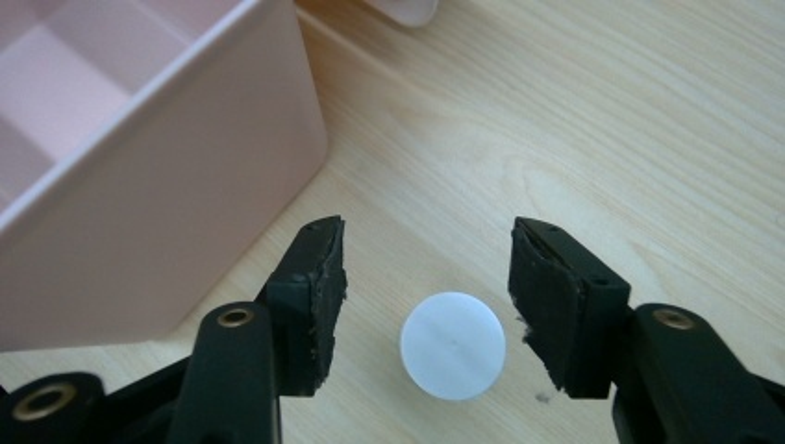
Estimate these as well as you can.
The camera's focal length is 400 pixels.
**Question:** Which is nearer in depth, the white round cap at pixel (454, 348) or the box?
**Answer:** the box

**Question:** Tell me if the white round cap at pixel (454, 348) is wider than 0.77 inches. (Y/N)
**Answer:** Y

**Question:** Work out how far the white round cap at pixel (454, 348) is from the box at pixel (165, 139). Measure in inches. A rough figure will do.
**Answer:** Looks like 5 inches.

